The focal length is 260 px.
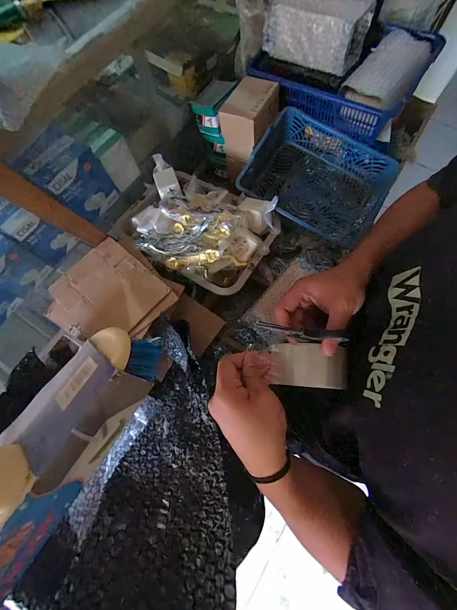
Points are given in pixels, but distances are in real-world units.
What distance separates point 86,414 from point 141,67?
0.74 meters

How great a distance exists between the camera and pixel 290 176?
63.0cm

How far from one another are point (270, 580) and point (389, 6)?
1759 mm

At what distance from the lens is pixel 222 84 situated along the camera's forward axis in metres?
0.58

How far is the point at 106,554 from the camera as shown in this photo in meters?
0.32

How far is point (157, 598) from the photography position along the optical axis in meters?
0.28

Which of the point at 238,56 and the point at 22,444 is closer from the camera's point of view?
the point at 22,444

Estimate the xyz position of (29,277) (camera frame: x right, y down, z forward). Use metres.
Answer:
(-0.374, -0.054, 0.498)

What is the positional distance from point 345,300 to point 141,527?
1.230 ft

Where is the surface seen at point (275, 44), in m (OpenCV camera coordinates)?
(0.099, -0.538, 0.525)

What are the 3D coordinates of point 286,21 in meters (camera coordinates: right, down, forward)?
(0.111, -0.536, 0.480)

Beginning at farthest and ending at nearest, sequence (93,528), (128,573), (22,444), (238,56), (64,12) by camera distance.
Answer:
(238,56) → (64,12) → (93,528) → (128,573) → (22,444)

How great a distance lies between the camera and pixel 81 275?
52.4 centimetres

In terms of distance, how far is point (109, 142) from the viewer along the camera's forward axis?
0.51m

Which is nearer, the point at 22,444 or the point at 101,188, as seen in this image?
the point at 22,444

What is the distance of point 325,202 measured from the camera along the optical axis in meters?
0.61

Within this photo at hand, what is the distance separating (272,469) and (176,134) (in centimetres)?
70.7

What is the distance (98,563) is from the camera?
1.013 feet

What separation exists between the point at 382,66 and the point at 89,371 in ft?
2.38

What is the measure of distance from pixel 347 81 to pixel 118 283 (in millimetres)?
598

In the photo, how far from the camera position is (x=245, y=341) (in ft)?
1.83

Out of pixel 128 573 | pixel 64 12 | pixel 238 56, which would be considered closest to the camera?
pixel 128 573

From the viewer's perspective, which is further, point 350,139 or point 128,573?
point 350,139
